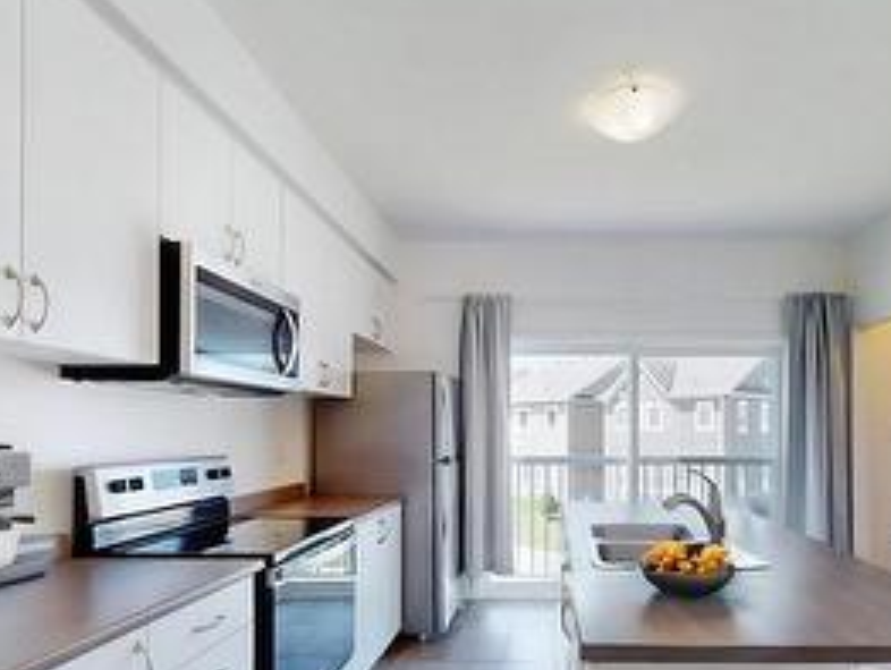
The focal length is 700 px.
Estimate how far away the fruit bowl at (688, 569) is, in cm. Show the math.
Edges: (641, 568), (735, 571)
Actual size ≈ 20.3 cm
Size in the image = sqrt((735 - 641)^2 + (571 - 568)^2) = 94 px
Depth = focal length * actual size / size in the image = 700 * 20.3 / 94 = 151.2 cm
